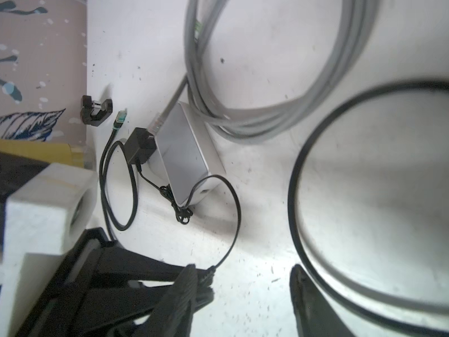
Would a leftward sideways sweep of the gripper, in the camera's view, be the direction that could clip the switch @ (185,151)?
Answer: yes
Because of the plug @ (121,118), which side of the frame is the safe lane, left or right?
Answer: right
